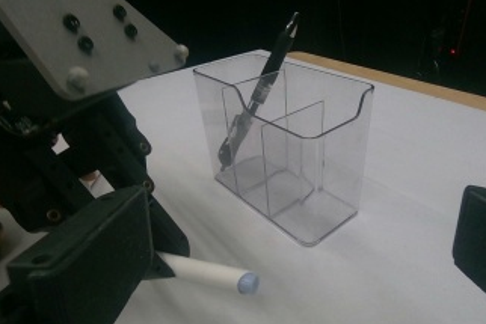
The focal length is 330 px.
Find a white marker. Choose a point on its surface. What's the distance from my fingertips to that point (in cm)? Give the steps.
Where the fingertips would meet: pixel (293, 195), depth ≈ 11.2 cm
White marker: pixel (215, 275), depth ≈ 17.5 cm
Forward = object depth - fingertip depth = 17.5 - 11.2 = 6.3 cm
Right of the fingertips ≈ -3.7 cm
Down from the fingertips ≈ 4.6 cm
Straight-line distance = sqrt(forward^2 + right^2 + down^2) = sqrt(6.3^2 + (-3.7)^2 + 4.6^2) = 8.6 cm
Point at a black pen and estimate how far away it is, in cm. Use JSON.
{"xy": [242, 124], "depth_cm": 22.6}
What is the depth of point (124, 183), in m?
0.181
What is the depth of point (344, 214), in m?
0.242
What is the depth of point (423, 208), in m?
0.259
